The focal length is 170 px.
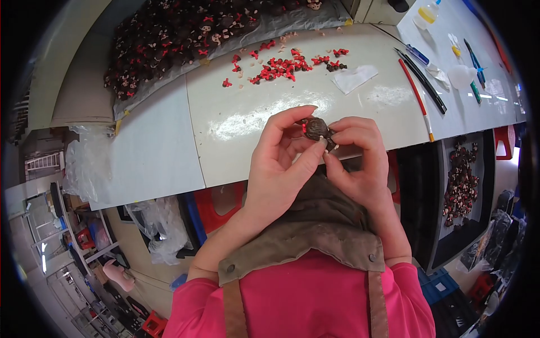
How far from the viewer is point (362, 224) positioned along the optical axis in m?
0.35

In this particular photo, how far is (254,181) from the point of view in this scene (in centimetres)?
18.6

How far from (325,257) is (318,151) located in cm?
12.0

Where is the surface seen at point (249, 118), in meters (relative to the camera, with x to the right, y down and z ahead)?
(-0.026, -0.081, 0.244)

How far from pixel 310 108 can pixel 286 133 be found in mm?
52

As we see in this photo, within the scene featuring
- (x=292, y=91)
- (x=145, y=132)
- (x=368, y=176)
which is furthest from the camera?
(x=145, y=132)

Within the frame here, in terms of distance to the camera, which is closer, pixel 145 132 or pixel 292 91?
pixel 292 91

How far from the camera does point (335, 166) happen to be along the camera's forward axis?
183 mm

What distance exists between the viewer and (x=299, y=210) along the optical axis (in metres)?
0.33

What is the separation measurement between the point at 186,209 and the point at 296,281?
50.2 cm

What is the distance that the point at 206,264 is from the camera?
0.847ft

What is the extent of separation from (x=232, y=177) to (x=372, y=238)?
9.58 inches

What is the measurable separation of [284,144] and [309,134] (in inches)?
1.93

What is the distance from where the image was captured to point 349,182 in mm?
185

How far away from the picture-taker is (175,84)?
256 millimetres

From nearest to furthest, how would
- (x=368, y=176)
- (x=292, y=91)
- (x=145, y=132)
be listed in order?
(x=368, y=176)
(x=292, y=91)
(x=145, y=132)

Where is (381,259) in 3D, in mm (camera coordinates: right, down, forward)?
(160, 119, 182)

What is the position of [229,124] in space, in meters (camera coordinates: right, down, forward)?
(-0.058, -0.075, 0.250)

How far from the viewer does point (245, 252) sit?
216 millimetres

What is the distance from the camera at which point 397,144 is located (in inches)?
8.20

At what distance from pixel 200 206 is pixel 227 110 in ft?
1.65

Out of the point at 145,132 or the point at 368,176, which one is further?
the point at 145,132
